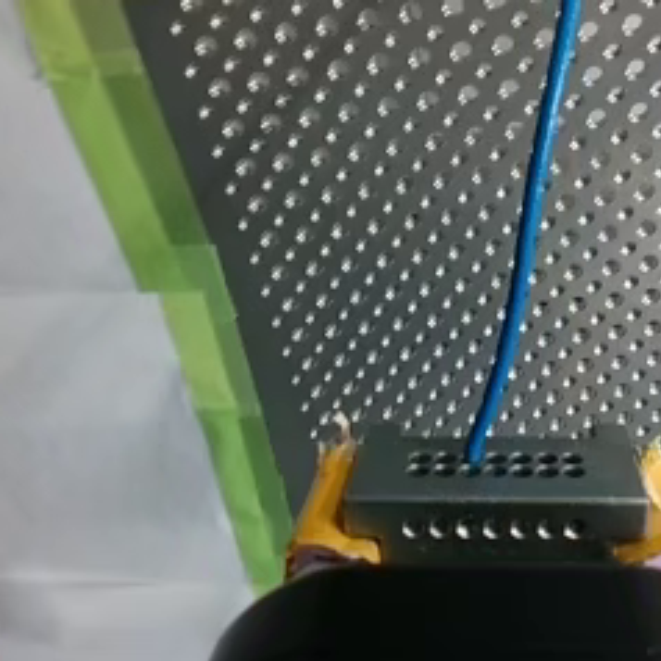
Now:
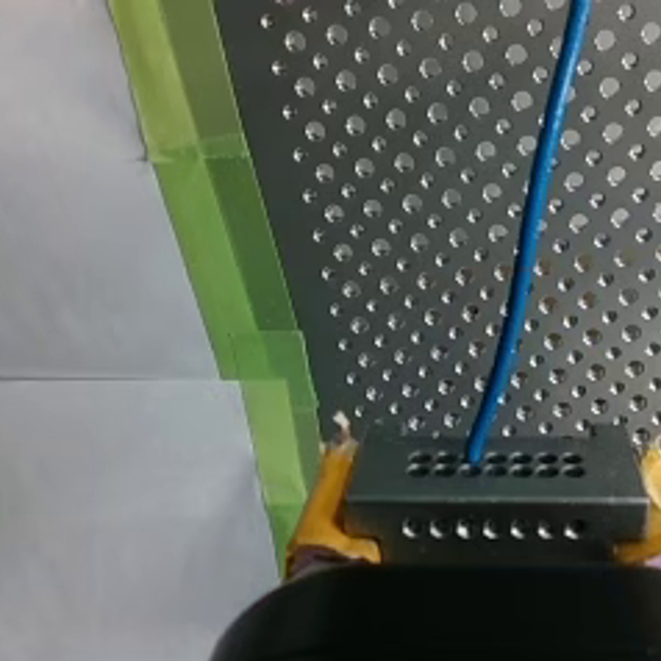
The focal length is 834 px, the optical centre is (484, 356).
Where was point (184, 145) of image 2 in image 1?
[78, 62]
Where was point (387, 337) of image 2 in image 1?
[297, 250]
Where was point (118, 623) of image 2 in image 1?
[66, 522]
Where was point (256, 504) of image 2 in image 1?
[185, 410]
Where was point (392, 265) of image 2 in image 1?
[296, 179]
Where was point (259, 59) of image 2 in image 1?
out of view
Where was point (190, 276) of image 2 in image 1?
[97, 193]
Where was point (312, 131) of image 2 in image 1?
[205, 46]
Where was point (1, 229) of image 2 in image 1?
out of view
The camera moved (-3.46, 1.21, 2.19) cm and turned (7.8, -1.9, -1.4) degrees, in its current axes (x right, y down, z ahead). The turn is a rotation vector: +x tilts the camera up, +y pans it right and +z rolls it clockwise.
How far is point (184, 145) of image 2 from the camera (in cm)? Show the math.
In image 1: (78, 62)
Lens distortion: small
Without the rotation = (78, 62) rotated by (-7.8, 1.9, 1.4) degrees = (132, 179)
Shift in x = 132 - 184 = -52 px
Pixels from centre = 132 - 484 = -352 px
Depth = (focal length * move right - pixels from centre * move ahead) / shift = (834 * (-3.46) - (-352) * 2.19) / (-52) = (-2885.64 - (-770.88)) / (-52) = -2114.76 / (-52) = 40.7 cm
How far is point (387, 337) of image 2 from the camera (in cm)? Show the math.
In image 1: (297, 250)
Lens distortion: small
Without the rotation = (297, 250) rotated by (-7.8, 1.9, 1.4) degrees = (329, 360)
Shift in x = 329 - 387 = -58 px
Pixels from centre = 329 - 484 = -155 px
Depth = (focal length * move right - pixels from centre * move ahead) / shift = (834 * (-3.46) - (-155) * 2.19) / (-58) = (-2885.64 - (-339.45)) / (-58) = -2546.19 / (-58) = 43.9 cm
